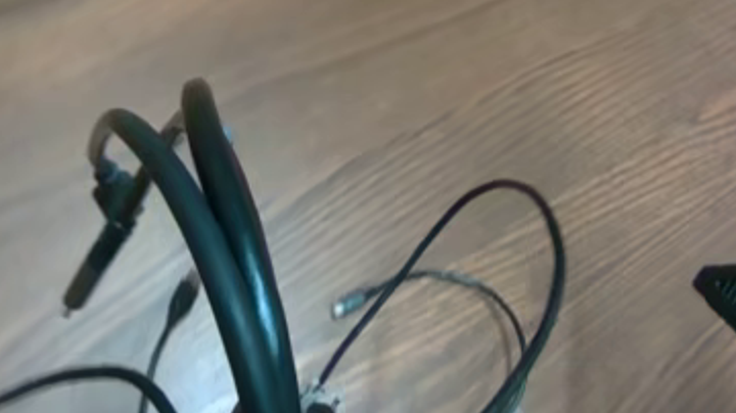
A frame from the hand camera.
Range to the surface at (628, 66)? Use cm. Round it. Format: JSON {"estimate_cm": 71}
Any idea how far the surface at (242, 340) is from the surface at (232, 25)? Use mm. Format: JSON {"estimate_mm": 560}
